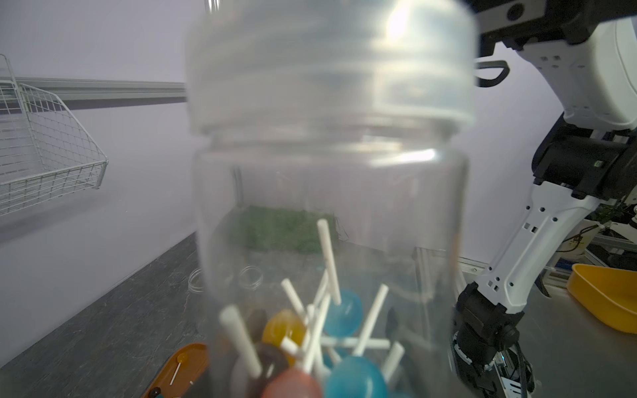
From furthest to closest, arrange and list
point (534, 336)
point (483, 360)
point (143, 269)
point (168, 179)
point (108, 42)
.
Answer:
point (168, 179)
point (143, 269)
point (534, 336)
point (108, 42)
point (483, 360)

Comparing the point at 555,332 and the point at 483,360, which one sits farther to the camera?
the point at 555,332

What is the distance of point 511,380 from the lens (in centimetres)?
40.3

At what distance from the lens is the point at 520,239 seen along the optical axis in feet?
1.076

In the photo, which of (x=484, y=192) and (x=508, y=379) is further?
(x=484, y=192)

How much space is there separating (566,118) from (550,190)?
0.286 feet

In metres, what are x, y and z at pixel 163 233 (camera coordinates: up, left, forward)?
(-0.098, 0.446, 0.632)

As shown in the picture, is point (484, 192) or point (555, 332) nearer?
point (555, 332)

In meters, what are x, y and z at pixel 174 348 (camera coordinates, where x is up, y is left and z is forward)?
(-0.258, 0.266, 0.405)

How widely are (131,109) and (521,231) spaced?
77.9 cm

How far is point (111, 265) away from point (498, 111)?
1.003m

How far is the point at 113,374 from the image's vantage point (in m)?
0.361

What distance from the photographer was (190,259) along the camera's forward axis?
607 millimetres

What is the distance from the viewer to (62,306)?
44.4 cm

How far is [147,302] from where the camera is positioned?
18.92 inches

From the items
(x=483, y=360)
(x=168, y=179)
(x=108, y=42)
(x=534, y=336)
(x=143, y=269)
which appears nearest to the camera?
(x=483, y=360)

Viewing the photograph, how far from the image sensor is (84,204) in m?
0.455

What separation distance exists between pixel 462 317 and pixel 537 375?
19.9 centimetres

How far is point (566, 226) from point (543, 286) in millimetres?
487

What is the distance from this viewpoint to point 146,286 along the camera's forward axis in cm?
51.8

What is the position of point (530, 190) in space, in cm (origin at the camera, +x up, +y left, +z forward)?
(0.8, -30.9, 32.9)

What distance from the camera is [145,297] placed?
49.1cm

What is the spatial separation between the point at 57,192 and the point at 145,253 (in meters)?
0.311
